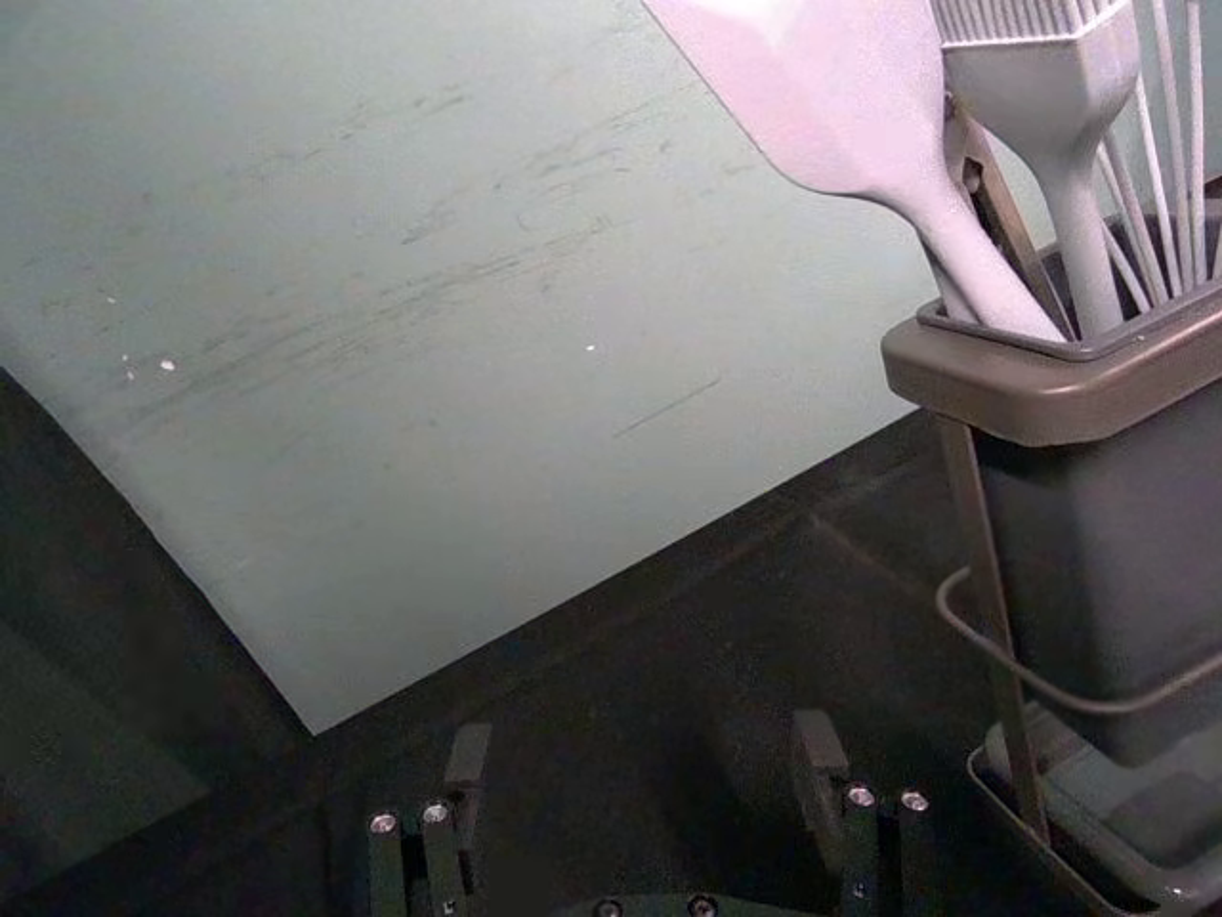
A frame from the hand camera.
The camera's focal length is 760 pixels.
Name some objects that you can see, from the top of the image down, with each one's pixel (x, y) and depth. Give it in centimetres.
gray silicone basting brush: [1047, 79], 14.8 cm
gray utensil holder: [1098, 461], 16.6 cm

